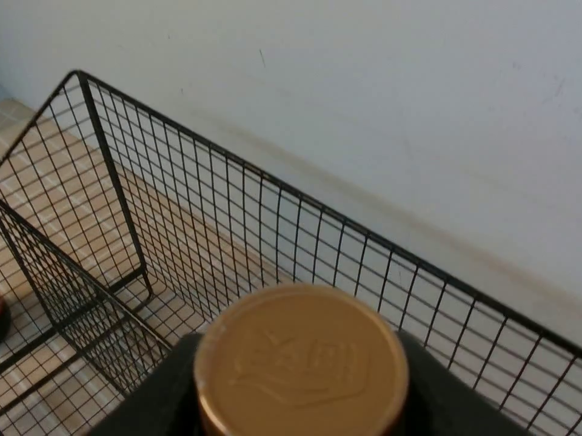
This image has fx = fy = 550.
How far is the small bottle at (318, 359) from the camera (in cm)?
8.6
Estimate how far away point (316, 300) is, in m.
0.098
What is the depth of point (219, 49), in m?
0.411
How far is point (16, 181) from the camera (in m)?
0.677
